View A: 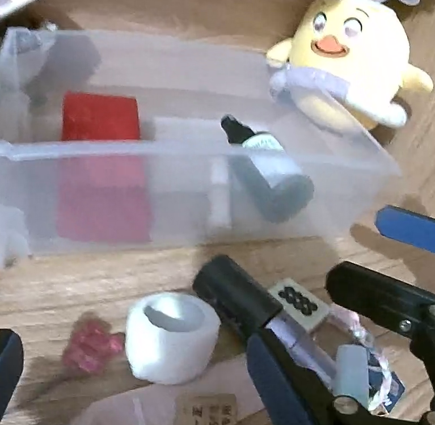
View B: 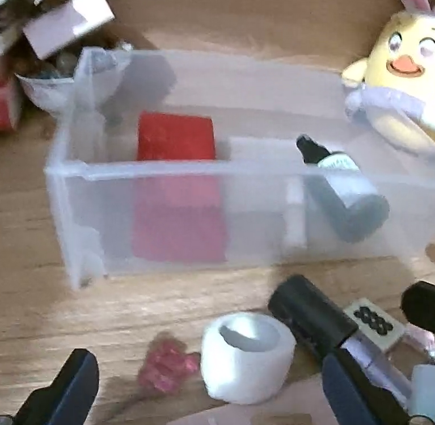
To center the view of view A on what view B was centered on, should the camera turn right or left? left
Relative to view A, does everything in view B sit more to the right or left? right
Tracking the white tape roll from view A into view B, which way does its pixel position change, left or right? right
